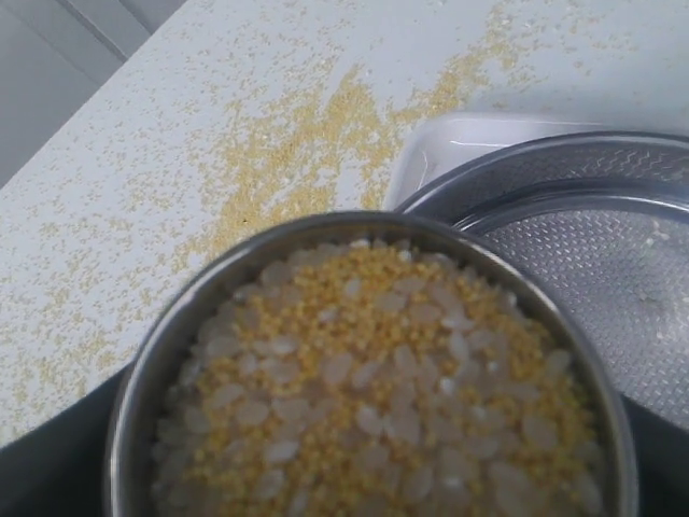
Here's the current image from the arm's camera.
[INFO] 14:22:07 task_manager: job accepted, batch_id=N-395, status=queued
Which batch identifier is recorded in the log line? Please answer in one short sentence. The recorded batch identifier is N-395.
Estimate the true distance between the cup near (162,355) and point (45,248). Straight line: 37 centimeters.
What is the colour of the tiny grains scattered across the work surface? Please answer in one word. Yellow
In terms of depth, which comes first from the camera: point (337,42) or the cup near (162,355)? The cup near (162,355).
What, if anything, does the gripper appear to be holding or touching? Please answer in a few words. A round metal container of mixed grains
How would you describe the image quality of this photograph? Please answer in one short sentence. The image is adequately lit but somewhat soft, with little fine detail.
